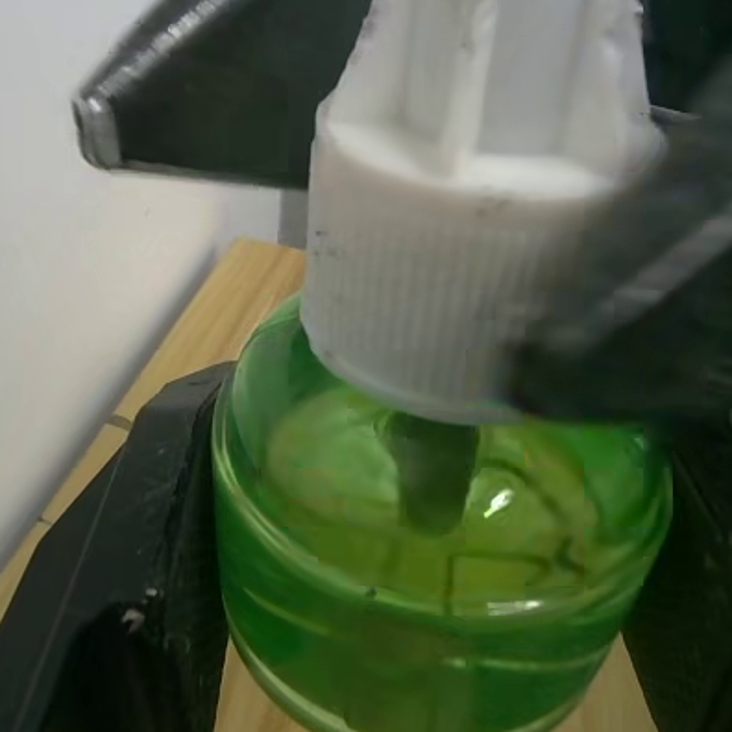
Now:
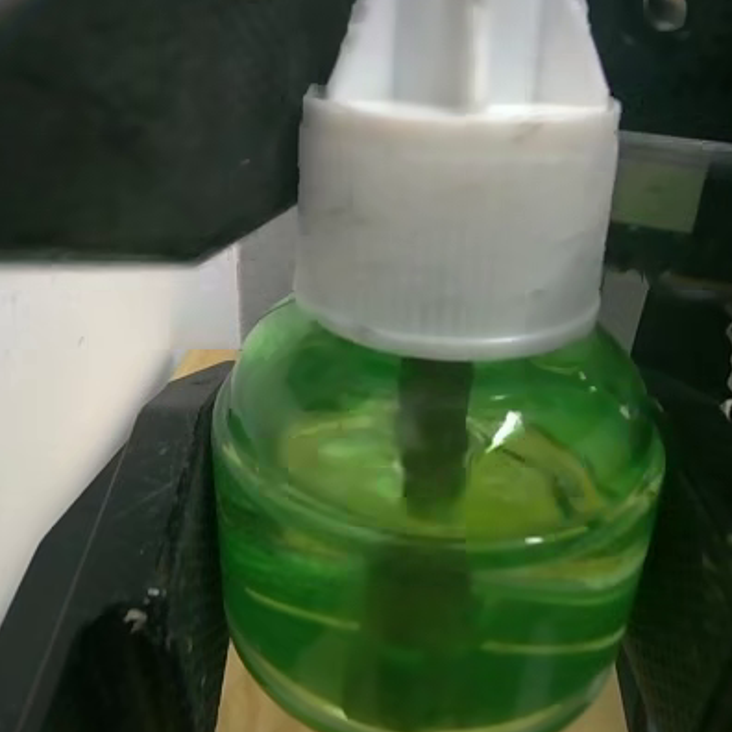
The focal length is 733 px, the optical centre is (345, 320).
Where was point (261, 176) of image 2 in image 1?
on the gripper
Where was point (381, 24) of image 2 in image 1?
moved
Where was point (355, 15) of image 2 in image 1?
moved
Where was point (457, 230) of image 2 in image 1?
moved
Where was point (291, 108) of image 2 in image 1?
moved
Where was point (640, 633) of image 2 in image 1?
on the gripper
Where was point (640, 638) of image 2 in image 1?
on the gripper
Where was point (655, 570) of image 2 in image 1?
on the gripper
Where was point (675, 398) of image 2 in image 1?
on the gripper
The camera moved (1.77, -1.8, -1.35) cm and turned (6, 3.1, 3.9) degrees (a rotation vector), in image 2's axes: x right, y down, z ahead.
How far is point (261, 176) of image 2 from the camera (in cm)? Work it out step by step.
Match in image 1: it moves with the camera, so can't triangulate
Estimated depth ≈ 6.2 cm
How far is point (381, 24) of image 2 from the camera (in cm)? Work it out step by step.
Match in image 1: it moved, so can't triangulate
Estimated depth ≈ 5.6 cm
